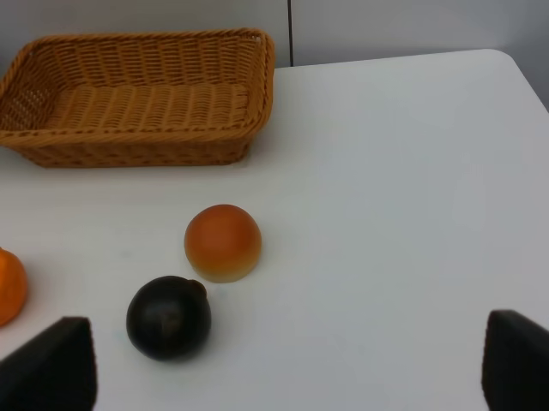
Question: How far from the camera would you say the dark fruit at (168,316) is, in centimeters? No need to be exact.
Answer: 37 centimeters from the camera.

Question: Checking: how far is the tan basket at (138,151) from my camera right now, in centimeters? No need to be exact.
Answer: 52 centimeters or so.

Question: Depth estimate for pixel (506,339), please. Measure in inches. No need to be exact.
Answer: That's 4 inches.

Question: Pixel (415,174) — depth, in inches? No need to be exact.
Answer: 21 inches or so.

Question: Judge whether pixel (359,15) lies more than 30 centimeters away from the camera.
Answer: yes

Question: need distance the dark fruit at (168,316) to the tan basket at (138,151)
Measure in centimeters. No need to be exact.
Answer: 21 centimeters or so.

